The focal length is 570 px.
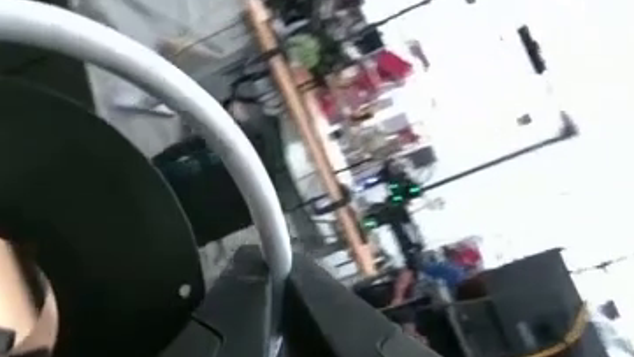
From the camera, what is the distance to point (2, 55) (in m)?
0.09

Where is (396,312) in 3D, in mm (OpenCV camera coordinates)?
(363, 638, 2811)

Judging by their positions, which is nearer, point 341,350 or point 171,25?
point 341,350

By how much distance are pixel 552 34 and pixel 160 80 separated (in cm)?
338.1

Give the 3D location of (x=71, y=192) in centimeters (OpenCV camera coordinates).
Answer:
(-3.8, 0.2, 8.2)

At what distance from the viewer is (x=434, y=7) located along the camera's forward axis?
3386mm

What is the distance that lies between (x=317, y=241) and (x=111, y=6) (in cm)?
161.5

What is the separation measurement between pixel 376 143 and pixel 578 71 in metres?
1.25

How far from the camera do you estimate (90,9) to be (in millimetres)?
2578

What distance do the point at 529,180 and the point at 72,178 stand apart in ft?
10.93

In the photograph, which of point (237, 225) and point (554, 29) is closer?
point (237, 225)

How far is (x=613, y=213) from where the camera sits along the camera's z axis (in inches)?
125.34

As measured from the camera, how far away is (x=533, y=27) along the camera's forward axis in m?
3.18

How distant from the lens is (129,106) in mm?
2556

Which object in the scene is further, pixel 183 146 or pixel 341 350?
pixel 183 146

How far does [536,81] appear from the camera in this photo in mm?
3159

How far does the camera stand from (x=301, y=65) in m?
2.42

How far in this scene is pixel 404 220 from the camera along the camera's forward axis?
8.816 ft

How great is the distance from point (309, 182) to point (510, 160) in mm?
1216

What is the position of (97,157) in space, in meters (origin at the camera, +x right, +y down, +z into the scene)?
(-0.034, -0.003, 0.084)

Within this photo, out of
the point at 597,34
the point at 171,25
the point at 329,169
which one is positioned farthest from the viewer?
the point at 171,25

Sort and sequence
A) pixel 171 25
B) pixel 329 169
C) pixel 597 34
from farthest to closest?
pixel 171 25 > pixel 597 34 > pixel 329 169

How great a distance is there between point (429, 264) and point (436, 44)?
1.29m
